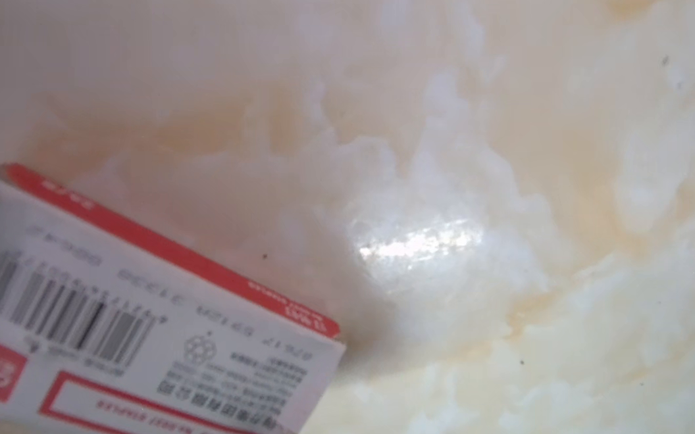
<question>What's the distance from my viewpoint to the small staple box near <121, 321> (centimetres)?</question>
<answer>8</answer>
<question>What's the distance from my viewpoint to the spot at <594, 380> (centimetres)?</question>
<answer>14</answer>
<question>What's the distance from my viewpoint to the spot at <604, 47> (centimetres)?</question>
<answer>10</answer>
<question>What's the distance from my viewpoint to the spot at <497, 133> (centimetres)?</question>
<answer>10</answer>
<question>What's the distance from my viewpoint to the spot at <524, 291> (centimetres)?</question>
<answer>12</answer>
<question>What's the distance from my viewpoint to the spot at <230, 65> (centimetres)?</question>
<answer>8</answer>
